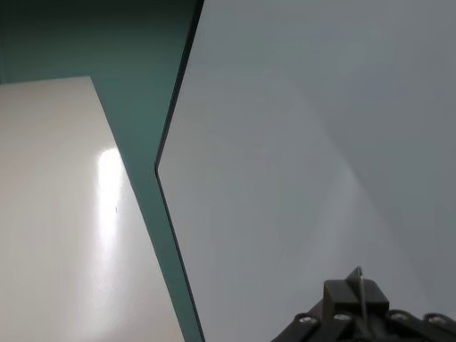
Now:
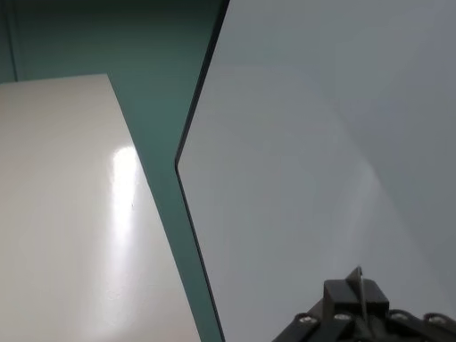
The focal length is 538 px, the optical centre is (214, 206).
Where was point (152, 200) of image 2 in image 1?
[135, 202]
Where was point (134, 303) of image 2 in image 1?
[118, 304]
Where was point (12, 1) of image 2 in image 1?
out of view
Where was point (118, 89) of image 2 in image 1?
[101, 92]
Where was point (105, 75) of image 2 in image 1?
[88, 77]
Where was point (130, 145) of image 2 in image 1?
[114, 147]
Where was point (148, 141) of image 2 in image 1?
[132, 143]
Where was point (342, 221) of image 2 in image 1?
[310, 222]
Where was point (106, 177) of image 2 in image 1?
[90, 180]
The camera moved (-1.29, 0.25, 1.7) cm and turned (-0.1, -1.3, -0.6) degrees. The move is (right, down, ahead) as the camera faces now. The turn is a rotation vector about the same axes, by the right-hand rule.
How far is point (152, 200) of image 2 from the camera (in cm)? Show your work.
Match in image 1: (135, 202)
Lens distortion: small
Corrected for the turn = (135, 202) rotated by (0.1, 1.3, 0.6) degrees = (147, 200)
Shift in x = 147 − 152 = -5 px, too small to triangulate
Estimated depth ≈ 150.3 cm
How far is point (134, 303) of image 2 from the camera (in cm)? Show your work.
Match in image 1: (118, 304)
Lens distortion: small
Corrected for the turn = (118, 304) rotated by (0.1, 1.3, 0.6) degrees = (130, 302)
Shift in x = 130 − 134 = -4 px, too small to triangulate
Estimated depth ≈ 128.4 cm
